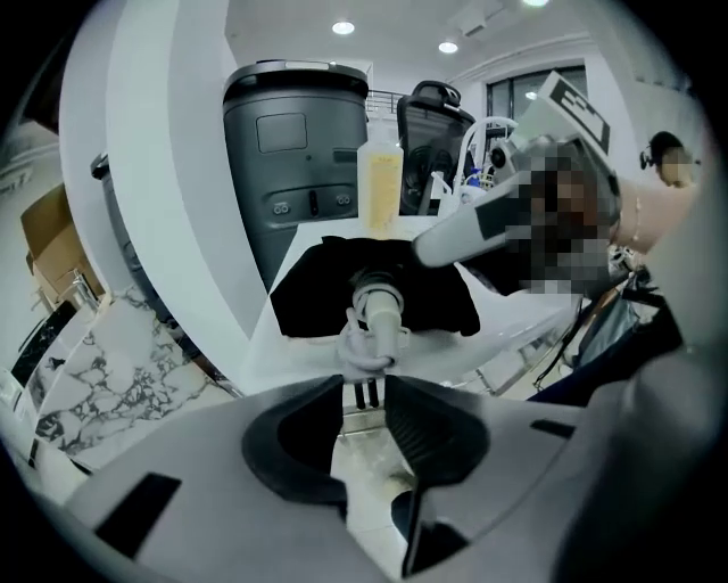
pixel (373, 198) z distance from camera - 0.378 m
true distance pixel (253, 320) to the grey bin near (297, 149) - 0.572 m
depth reading for the grey bin near (297, 149) - 0.446 m
pixel (275, 207) depth (from camera) - 0.520 m
distance between pixel (266, 156) and pixel (224, 354) - 0.657 m
camera-to-pixel (258, 159) distance - 0.419 m
